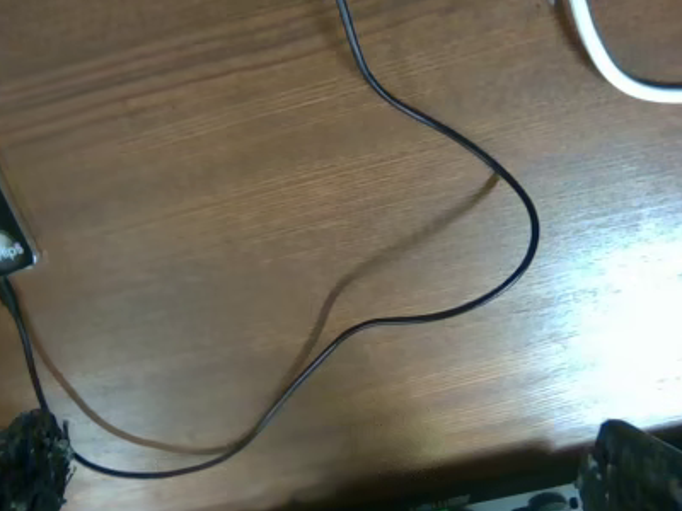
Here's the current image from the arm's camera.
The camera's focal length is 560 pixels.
1. Quick one: depth of point (109, 155)? Report lengths in inches.
13.6
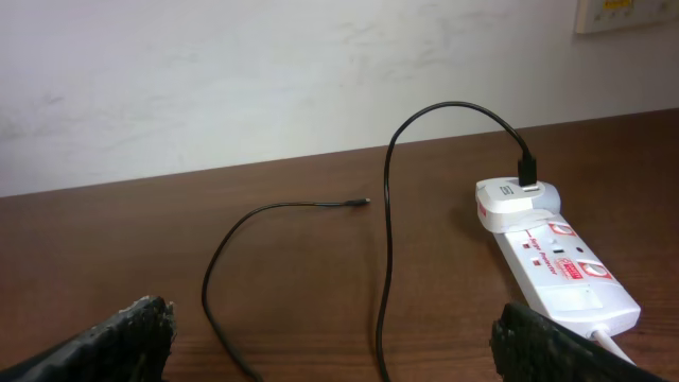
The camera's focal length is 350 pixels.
2. Quick one: depth of point (381, 270)? Report lengths in inches.
13.9
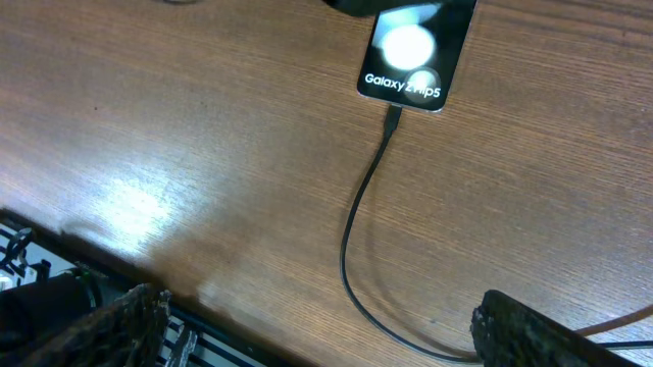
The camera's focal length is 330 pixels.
3. Quick one: depth of the phone seen at (408, 55)? Report lengths in inches.
10.1
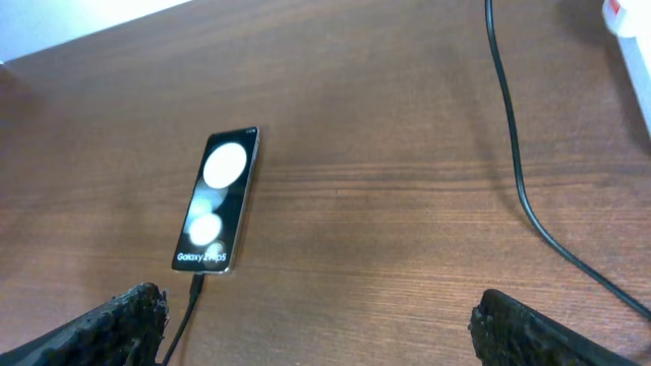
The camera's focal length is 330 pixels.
4. Quick one: depth of the glossy black Galaxy phone seen at (219, 204)? Report lengths in inches.
13.5
